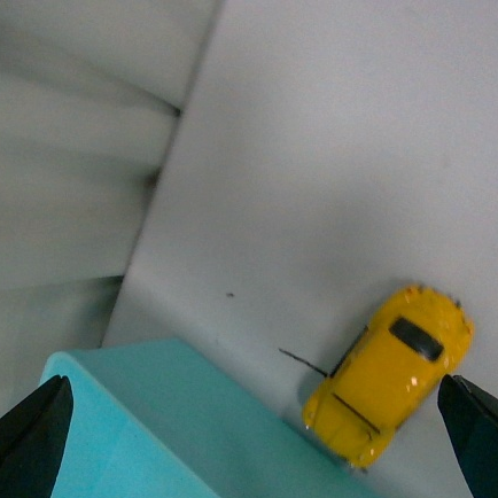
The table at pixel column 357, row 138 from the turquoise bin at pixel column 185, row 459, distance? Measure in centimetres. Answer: 19.5 centimetres
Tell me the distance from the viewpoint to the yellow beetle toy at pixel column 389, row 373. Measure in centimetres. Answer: I'd estimate 21.7 centimetres.
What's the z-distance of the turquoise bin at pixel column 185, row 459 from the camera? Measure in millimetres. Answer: It's 208 millimetres away.
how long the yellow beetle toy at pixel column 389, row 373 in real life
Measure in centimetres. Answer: Estimated 10.3 centimetres.
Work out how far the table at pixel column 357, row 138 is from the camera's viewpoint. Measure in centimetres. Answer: Depth: 25.9 centimetres.
